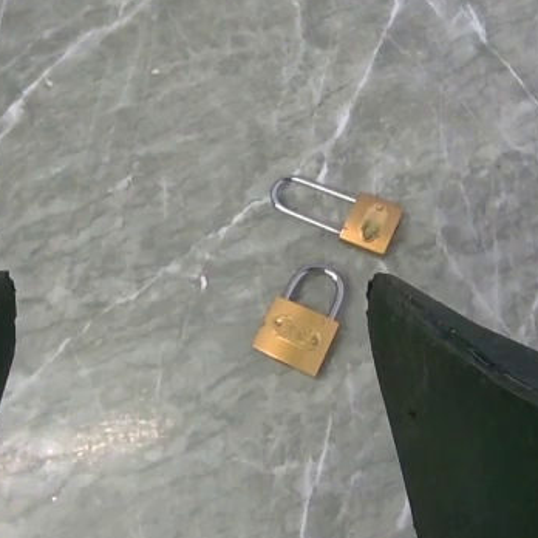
What width must the gripper clear to close on the brass padlock at x=296, y=334?
(A) 6.2 centimetres
(B) 3.6 centimetres
(B) 3.6 centimetres
Give me the longest visible dimension of the brass padlock at x=296, y=334.
(A) 5.9 centimetres
(B) 1.0 centimetres
(C) 1.8 centimetres
(D) 3.3 centimetres
(A) 5.9 centimetres
what is distance of the brass padlock at x=296, y=334 to the camera
(A) 71.6 centimetres
(B) 31.7 centimetres
(C) 47.6 centimetres
(B) 31.7 centimetres
